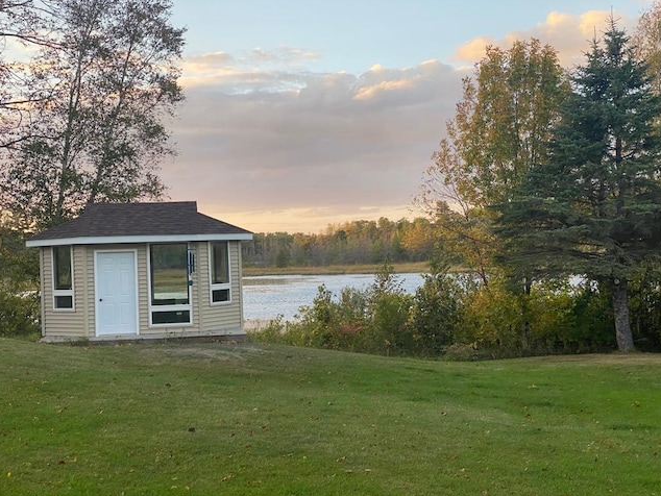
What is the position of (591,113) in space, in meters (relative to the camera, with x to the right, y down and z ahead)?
(6.34, -3.28, 15.53)

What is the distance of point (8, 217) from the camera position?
20514mm

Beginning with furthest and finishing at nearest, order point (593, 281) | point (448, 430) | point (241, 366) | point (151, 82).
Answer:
point (151, 82), point (593, 281), point (241, 366), point (448, 430)

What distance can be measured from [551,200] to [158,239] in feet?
30.0

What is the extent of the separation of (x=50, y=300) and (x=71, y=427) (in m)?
9.21

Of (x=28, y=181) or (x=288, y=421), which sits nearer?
(x=288, y=421)

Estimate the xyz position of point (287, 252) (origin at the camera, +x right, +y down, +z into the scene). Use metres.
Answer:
(-3.67, 0.40, 54.15)

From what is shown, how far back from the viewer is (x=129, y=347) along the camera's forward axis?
13.1 m

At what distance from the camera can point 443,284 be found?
19.6 m

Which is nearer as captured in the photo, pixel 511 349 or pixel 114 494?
pixel 114 494

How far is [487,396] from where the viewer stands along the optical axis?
956 centimetres

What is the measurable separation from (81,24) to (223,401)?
56.5 feet

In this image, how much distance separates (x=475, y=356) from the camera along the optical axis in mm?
17209

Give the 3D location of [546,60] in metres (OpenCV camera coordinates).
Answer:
(6.72, -5.81, 19.86)

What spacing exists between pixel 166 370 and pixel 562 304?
1153 centimetres

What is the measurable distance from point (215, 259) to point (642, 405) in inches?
380

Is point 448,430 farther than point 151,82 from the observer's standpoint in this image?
No

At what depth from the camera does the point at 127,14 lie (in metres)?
21.6

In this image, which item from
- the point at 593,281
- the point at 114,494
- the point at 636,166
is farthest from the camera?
the point at 593,281

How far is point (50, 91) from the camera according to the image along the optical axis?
65.3 feet

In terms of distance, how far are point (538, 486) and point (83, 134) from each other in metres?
19.4

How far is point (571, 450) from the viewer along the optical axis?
6.33 meters

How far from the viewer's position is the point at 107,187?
21175 mm
